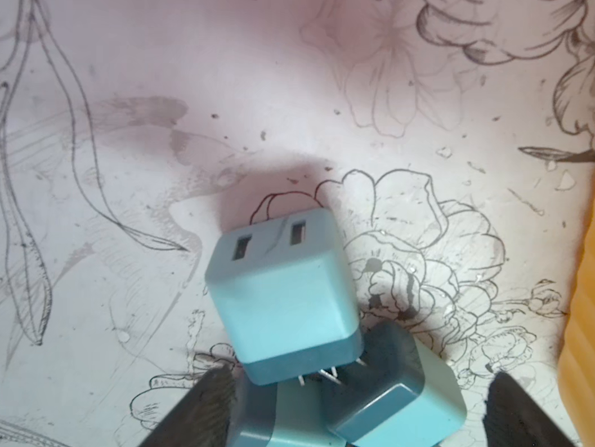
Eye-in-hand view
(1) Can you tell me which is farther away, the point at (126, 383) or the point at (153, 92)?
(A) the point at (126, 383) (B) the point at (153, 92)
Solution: A
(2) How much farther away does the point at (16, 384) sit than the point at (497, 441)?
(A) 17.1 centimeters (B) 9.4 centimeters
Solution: B
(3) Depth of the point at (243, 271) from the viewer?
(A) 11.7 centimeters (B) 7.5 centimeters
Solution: A
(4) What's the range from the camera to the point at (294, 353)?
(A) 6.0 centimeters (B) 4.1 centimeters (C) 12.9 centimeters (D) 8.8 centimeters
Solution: C
